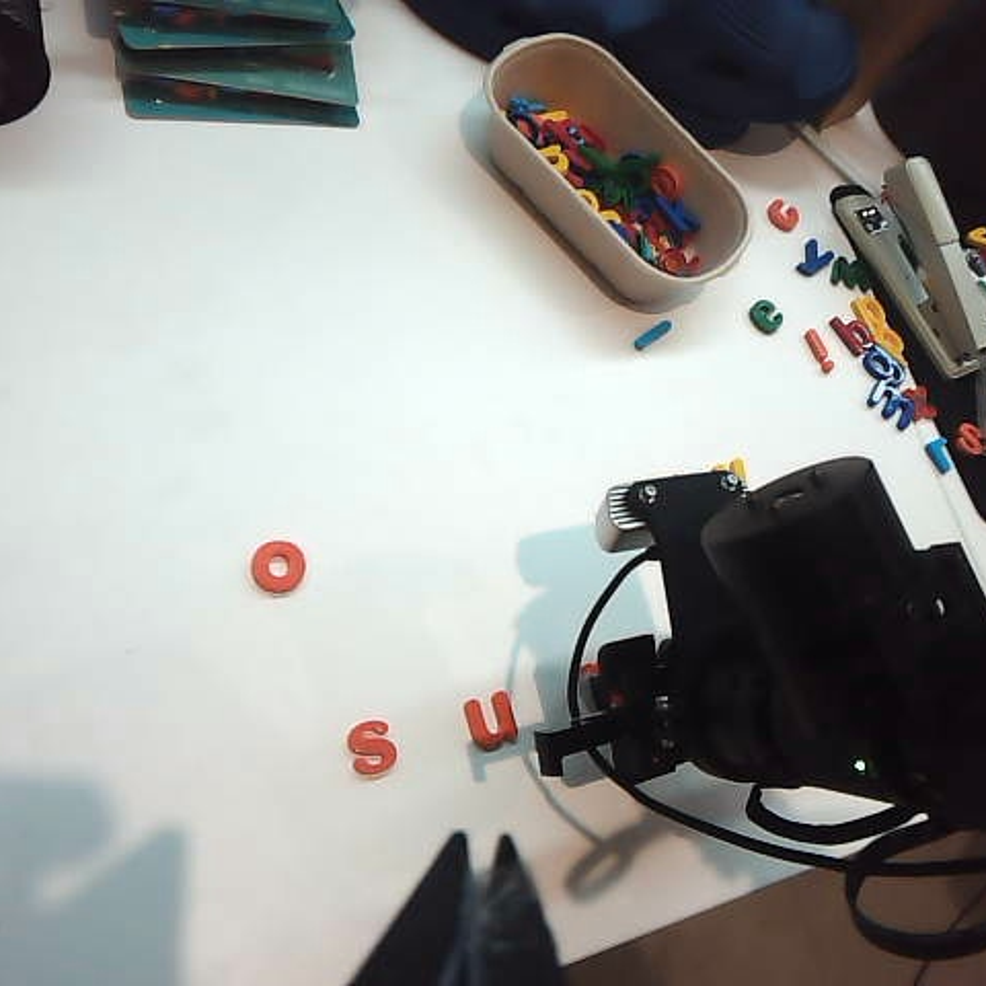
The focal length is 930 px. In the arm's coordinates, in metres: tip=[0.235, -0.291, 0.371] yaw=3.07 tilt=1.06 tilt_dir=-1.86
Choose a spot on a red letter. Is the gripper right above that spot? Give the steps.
Red letter: at (368, 740)
Where the gripper would land: (233, 980)
Offset right in the image ≈ 0.039 m
Offset up in the image ≈ 0.098 m
Image right, in the arm's axes = (cos(yaw), sin(yaw)) = (cos(3.07), sin(3.07)) = (-0.997, 0.072)
Image up, in the arm's axes = (-sin(yaw), cos(yaw)) = (-0.072, -0.997)
Move = offset right × image right + offset up × image up = 0.039 × (-0.997, 0.072) + 0.098 × (-0.072, -0.997) = (-0.046, -0.095) m
Goal = tip + move = (0.235, -0.291) + (-0.046, -0.095) = (0.189, -0.386) m
Distance to move = √((-0.046)² + (-0.095)²) = 0.106 m
Lined up (within 0.02 m)? 0.106 ≥ 0.02, so no
